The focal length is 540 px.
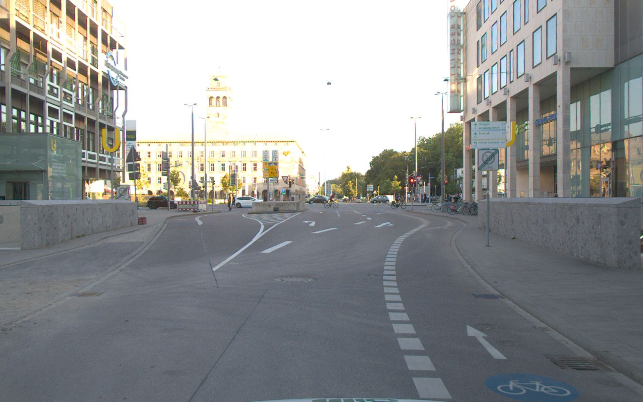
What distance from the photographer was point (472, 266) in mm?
12536

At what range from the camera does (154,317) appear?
7288 mm

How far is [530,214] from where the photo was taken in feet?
54.1

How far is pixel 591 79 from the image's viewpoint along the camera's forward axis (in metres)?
37.5

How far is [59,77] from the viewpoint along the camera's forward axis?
142ft

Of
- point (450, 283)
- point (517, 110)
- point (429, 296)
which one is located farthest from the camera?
point (517, 110)

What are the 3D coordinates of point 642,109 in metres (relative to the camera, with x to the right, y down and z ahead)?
(18.17, -4.85, 31.14)

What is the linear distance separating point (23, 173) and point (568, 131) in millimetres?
30860

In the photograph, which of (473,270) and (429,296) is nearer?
(429,296)

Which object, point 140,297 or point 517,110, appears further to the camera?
point 517,110

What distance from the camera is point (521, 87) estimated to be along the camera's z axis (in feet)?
136

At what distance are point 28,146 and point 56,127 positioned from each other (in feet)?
55.8

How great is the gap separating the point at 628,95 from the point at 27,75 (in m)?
38.3

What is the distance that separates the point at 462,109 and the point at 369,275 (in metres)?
52.2

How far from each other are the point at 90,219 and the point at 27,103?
20.9m

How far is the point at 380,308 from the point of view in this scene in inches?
308

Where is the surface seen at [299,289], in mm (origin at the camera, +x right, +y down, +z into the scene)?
(-463, 1504, 9266)

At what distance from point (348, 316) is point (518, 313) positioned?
2403 mm

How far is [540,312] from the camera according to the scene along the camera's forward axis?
295 inches

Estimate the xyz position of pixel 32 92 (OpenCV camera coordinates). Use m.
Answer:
(-20.99, -7.16, 38.56)

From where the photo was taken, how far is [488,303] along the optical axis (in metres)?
8.28

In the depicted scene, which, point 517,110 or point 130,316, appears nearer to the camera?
point 130,316

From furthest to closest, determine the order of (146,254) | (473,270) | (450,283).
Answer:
(146,254) > (473,270) > (450,283)
